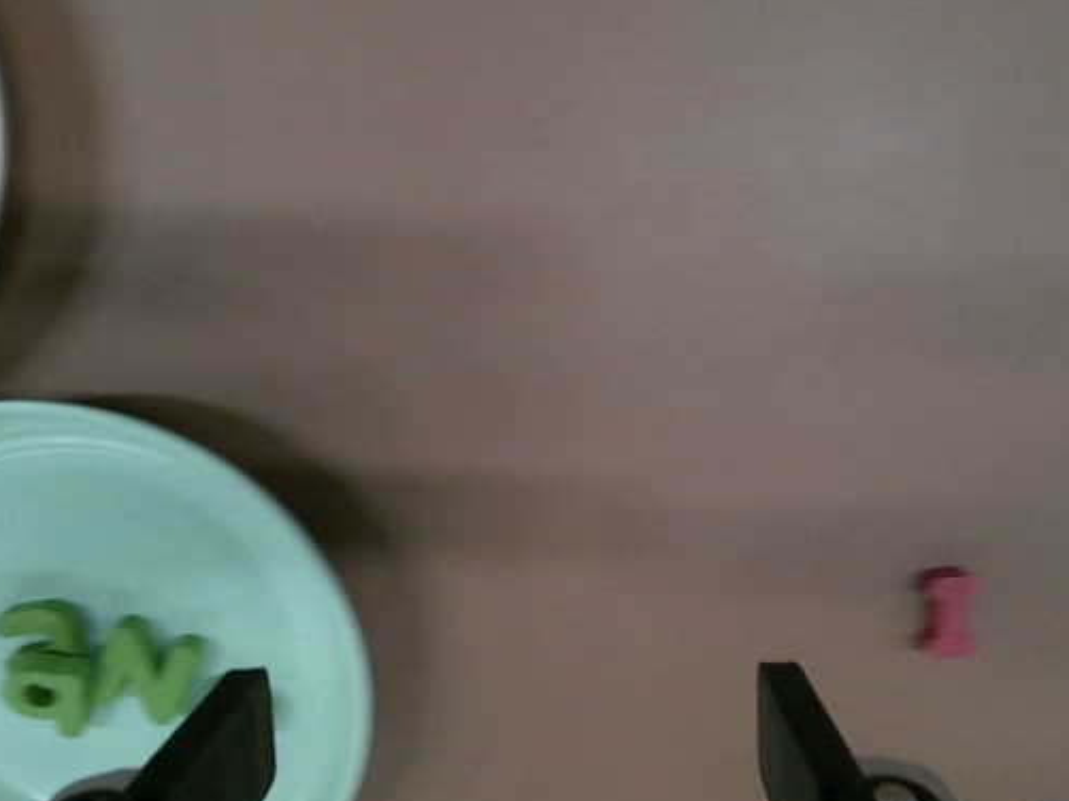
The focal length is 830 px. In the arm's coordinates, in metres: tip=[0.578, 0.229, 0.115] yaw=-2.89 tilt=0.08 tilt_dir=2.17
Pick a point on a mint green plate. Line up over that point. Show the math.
Mint green plate: pixel (20, 501)
Spot straight below the gripper: (525, 483)
Offset right in the image: about -0.165 m
Offset up in the image: about 0.000 m
Image right, in the arm's axes = (cos(yaw), sin(yaw)) = (cos(-2.89), sin(-2.89)) = (-0.969, -0.249)
Image up, in the arm's axes = (-sin(yaw), cos(yaw)) = (0.249, -0.969)
Move = offset right * image right + offset up * image up = -0.165 * (-0.969, -0.249) + 0.000 * (0.249, -0.969) = (0.160, 0.041) m
Goal = tip + move = (0.578, 0.229) + (0.160, 0.041) = (0.738, 0.270) m
Distance to move = sqrt(0.160^2 + 0.041^2) = 0.165 m
Lined up to begin with (within 0.02 m)? 0.165 >= 0.02, so no
